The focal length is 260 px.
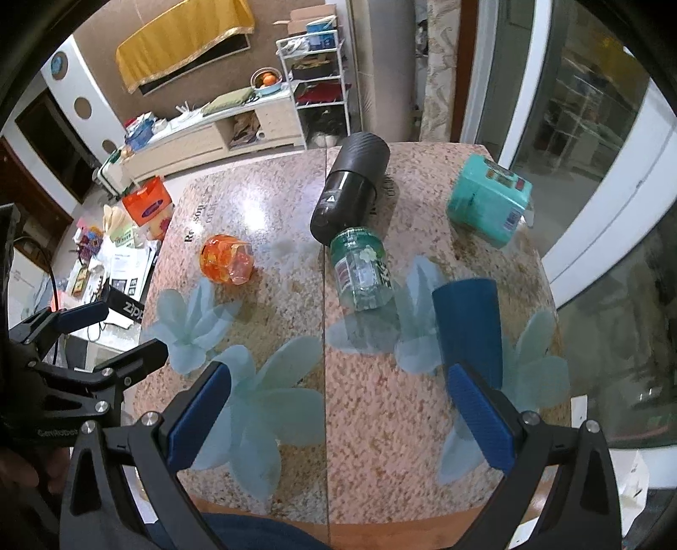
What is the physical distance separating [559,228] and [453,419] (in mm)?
1573

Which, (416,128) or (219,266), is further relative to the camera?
(416,128)

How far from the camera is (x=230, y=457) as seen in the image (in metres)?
0.25

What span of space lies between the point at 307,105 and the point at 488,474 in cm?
171.6

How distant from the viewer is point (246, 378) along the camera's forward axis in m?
0.29

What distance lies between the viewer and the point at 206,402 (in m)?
0.08

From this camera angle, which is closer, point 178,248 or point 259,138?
point 178,248

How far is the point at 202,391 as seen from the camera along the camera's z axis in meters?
0.08

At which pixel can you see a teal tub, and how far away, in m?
(487,199), 0.256 m

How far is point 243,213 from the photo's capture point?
401 millimetres

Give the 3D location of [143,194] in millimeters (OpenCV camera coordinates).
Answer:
(-666, -317, 646)

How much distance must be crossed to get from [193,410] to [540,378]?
13.77 inches

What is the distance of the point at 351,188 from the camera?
0.985 feet

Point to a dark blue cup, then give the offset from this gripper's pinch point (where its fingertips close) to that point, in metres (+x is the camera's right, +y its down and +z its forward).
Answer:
[470,326], offset (0.122, 0.000, 0.094)

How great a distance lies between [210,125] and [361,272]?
71.25 inches

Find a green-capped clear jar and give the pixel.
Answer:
(362, 271)

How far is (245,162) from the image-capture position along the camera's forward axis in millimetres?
1613

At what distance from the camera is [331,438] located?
25.1 centimetres

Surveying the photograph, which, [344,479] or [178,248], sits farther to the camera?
[178,248]

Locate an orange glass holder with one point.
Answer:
[227,258]

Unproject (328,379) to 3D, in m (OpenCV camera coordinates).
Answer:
(-0.014, 0.102, 0.279)

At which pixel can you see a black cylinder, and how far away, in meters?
[351, 186], 0.300 meters

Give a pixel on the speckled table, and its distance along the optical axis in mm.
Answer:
[372,402], 262 mm
